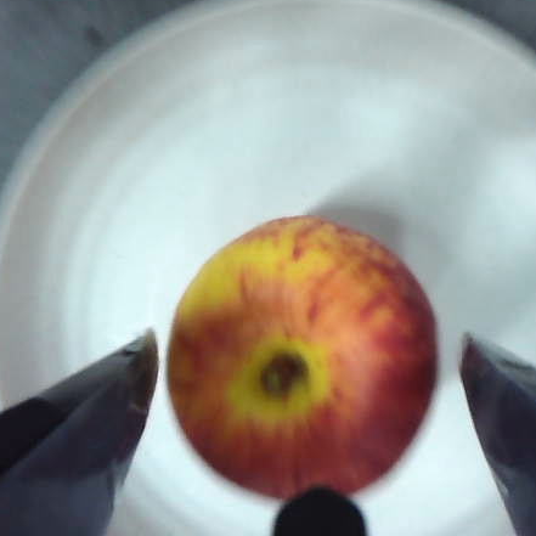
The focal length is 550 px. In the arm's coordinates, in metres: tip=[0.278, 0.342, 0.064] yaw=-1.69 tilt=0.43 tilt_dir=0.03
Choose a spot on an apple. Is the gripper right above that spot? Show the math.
Apple: pixel (302, 359)
Going straight down, the gripper lands at: (310, 348)
Offset right in the picture: about -0.001 m
Offset up in the picture: about 0.000 m
Picture right, in the arm's axes = (cos(yaw), sin(yaw)) = (cos(-1.69), sin(-1.69)) = (-0.119, -0.993)
Picture up, in the arm's axes = (-sin(yaw), cos(yaw)) = (0.993, -0.119)
Move = offset right * picture right + offset up * picture up = -0.001 * (-0.119, -0.993) + 0.000 * (0.993, -0.119) = (0.000, 0.001) m
Target = tip + move = (0.278, 0.342) + (0.000, 0.001) = (0.278, 0.343) m
Length of the move = sqrt(0.000^2 + 0.001^2) = 0.001 m
Lined up (within 0.02 m)? 0.001 < 0.02, so yes
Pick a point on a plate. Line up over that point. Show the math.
Plate: pixel (400, 134)
Going straight down, the gripper lands at: (310, 348)
Offset right in the picture: about 0.026 m
Offset up in the picture: about 0.063 m
Picture right, in the arm's axes = (cos(yaw), sin(yaw)) = (cos(-1.69), sin(-1.69)) = (-0.119, -0.993)
Picture up, in the arm's axes = (-sin(yaw), cos(yaw)) = (0.993, -0.119)
Move = offset right * picture right + offset up * picture up = 0.026 * (-0.119, -0.993) + 0.063 * (0.993, -0.119) = (0.059, -0.033) m
Target = tip + move = (0.278, 0.342) + (0.059, -0.033) = (0.337, 0.309) m
Length of the move = sqrt(0.059^2 + (-0.033)^2) = 0.068 m
Lined up to begin with (within 0.02 m)? 0.068 >= 0.02, so no
